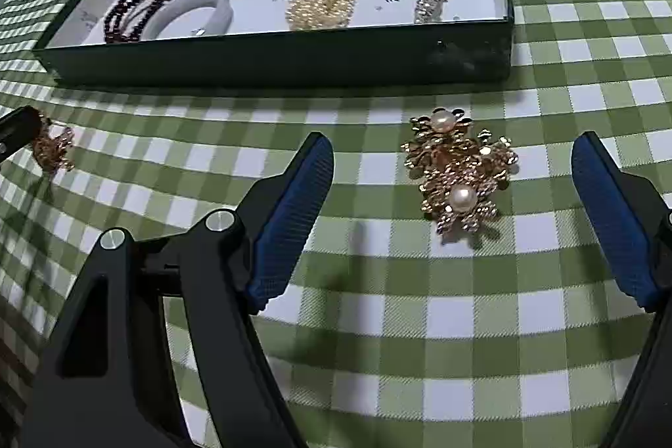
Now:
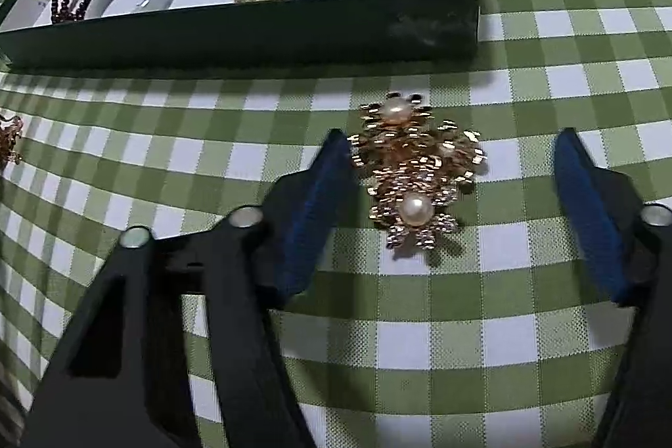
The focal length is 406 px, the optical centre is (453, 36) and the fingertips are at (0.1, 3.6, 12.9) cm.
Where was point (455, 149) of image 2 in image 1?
[492, 152]
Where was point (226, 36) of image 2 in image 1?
[283, 60]
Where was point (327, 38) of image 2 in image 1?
[381, 62]
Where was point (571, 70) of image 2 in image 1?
[589, 89]
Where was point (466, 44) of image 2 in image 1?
[499, 69]
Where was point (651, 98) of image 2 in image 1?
[658, 111]
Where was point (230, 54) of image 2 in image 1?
[286, 76]
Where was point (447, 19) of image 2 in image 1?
[482, 47]
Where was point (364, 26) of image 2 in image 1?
[414, 52]
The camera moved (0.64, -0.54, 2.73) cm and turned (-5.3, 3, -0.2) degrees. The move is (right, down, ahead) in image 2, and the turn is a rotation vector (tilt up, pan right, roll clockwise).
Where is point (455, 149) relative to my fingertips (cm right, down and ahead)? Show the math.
In image 1: (492, 152)
Lens distortion: small
With the camera's turn undone = (492, 152) rotated by (5.3, -3, 0.2) degrees = (470, 112)
Parallax in y = 112 - 149 = -37 px
Pixels from centre = 112 - 36 = 76 px
Depth = (focal length · move down - pixels from centre · move ahead) / parallax = (406 · (-0.54) - 76 · 2.73) / (-37) = (-219.24 - 207.48) / (-37) = -426.72 / (-37) = 11.5 cm
Right of the camera = (x - centre x) · depth / focal length = (455 - 453) · 11.5 / 406 = 0.1 cm
Down from the camera = (y - centre y) · depth / focal length = (149 - 36) · 11.5 / 406 = 3.2 cm
Offset = (right, down, depth) - fingertips = (0.1, 3.2, 11.5) - (0.1, 3.6, 12.9) = (0.0, -0.4, -1.4) cm
Between the fingers? yes
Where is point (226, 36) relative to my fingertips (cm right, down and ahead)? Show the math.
In image 1: (283, 60)
Lens distortion: too large to triangulate
Depth ≈ 13.6 cm
Right of the camera ≈ -8.6 cm
Down from the camera ≈ 0.0 cm
Offset = (right, down, depth) - fingertips = (-8.6, 0.0, 13.6) - (0.1, 3.6, 12.9) = (-8.7, -3.6, 0.7) cm
Between the fingers? no
